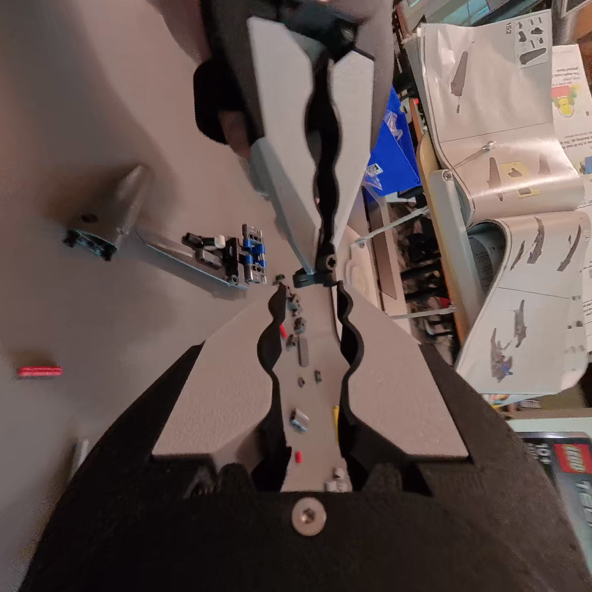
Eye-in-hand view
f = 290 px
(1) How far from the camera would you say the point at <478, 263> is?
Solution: 35.4 cm
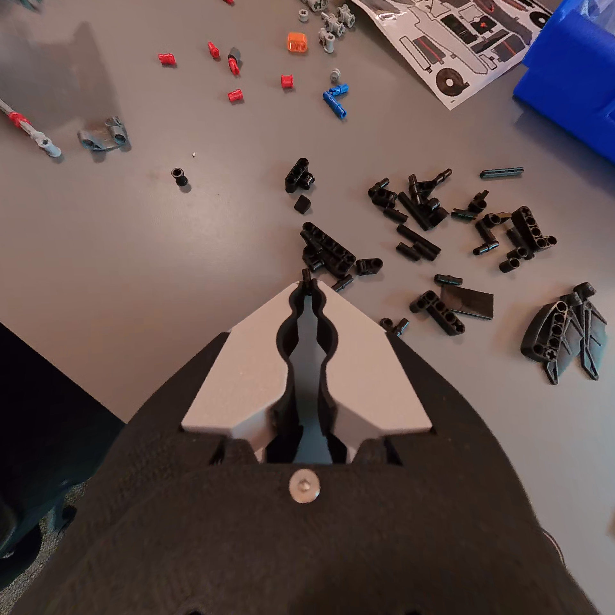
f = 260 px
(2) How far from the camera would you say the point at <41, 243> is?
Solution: 15.1 cm
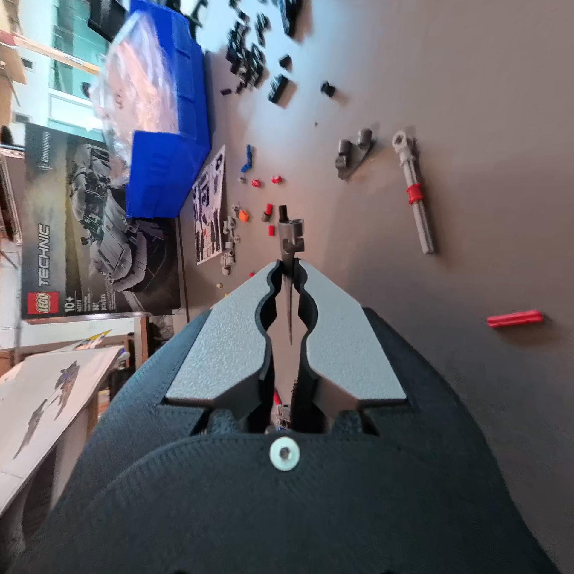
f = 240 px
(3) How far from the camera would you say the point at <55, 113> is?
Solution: 489.0 cm
